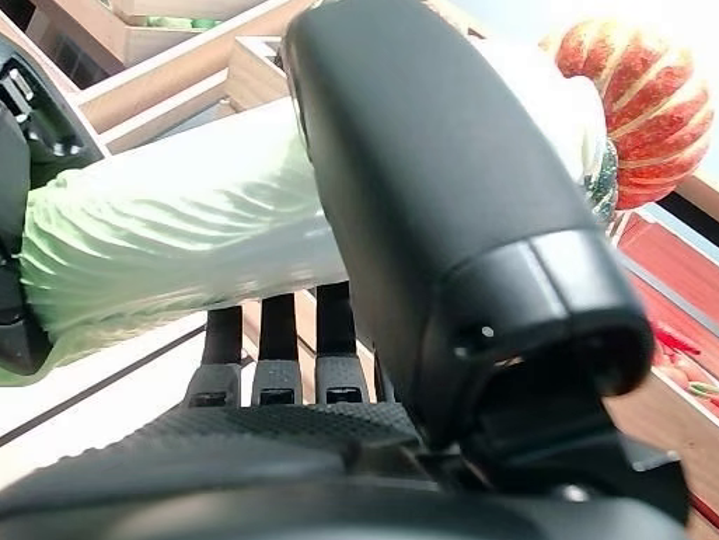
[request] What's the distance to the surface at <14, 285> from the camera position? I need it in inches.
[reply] About 6.2 inches.
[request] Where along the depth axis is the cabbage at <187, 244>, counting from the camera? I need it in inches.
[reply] About 5.9 inches.
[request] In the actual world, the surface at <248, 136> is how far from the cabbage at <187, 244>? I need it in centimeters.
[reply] About 4.5 centimeters.
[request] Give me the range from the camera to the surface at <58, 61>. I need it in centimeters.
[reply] About 62.8 centimeters.
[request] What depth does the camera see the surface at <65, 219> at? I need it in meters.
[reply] About 0.160 meters.
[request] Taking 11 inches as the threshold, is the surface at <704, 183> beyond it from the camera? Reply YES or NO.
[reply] YES.
